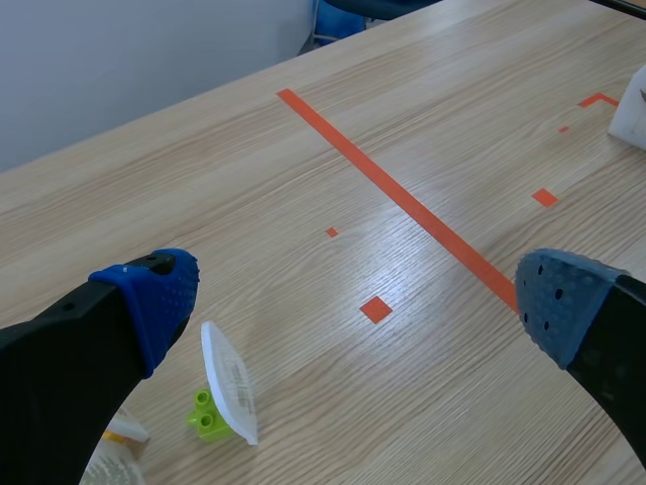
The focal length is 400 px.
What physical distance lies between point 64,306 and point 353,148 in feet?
1.270

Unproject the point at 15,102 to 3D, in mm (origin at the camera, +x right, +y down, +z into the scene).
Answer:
(-702, -334, 888)

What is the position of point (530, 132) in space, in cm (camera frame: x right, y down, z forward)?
(22.7, -13.1, 43.9)

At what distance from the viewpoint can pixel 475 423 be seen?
0.271 metres

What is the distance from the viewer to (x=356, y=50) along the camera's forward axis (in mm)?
551

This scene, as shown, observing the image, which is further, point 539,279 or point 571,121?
point 571,121

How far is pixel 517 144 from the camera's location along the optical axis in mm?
429

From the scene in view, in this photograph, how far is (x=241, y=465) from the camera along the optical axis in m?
0.262

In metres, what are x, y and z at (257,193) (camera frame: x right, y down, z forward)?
(-0.069, -0.058, 0.402)

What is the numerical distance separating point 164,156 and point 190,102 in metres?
0.099

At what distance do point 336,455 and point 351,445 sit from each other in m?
0.012

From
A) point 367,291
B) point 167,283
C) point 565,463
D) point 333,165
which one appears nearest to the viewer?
point 167,283

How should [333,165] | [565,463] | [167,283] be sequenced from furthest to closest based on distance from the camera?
[333,165]
[565,463]
[167,283]

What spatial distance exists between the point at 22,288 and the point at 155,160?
180 mm

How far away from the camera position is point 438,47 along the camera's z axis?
54.6 centimetres

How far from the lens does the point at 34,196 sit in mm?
414

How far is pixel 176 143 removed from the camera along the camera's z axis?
45.1 cm

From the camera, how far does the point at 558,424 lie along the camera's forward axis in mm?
269

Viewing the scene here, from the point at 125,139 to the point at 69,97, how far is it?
27.67 inches

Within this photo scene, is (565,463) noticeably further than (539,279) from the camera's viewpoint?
Yes

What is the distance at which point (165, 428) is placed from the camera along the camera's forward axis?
277 mm

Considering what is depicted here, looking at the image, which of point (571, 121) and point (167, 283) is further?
point (571, 121)

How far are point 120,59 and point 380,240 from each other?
1035mm
